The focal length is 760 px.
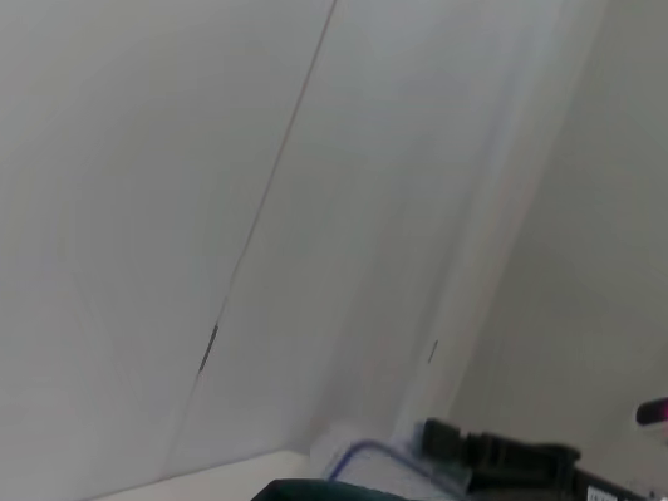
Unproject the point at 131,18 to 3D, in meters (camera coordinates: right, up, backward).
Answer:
(-0.122, 0.140, -0.455)

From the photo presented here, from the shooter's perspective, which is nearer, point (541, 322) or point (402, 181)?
point (402, 181)

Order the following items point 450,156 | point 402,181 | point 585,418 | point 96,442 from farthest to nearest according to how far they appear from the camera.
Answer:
point 585,418
point 450,156
point 402,181
point 96,442

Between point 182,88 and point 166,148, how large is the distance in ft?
0.140

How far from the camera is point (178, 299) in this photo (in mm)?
600

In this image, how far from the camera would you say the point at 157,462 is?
656 mm

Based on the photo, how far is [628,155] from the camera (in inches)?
64.98

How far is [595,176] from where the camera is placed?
1.667 m

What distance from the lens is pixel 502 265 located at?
1.661 m

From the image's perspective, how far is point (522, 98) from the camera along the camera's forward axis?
1.309m

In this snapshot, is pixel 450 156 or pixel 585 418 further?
pixel 585 418

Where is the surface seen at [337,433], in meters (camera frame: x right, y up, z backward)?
(0.004, -0.250, -1.050)

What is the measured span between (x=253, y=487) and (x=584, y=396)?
3.497 feet

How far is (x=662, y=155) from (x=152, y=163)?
138.1 cm

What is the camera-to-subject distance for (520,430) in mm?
1669

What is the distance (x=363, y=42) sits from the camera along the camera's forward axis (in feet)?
2.385

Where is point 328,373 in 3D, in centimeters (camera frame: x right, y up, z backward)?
(-0.7, -15.1, -94.2)

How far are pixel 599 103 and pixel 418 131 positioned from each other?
2.946ft

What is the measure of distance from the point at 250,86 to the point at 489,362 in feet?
4.083

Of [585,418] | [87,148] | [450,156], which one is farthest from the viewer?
[585,418]

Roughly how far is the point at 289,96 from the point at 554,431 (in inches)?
48.55

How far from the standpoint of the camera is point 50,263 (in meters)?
0.464

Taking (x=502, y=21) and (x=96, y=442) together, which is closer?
(x=96, y=442)
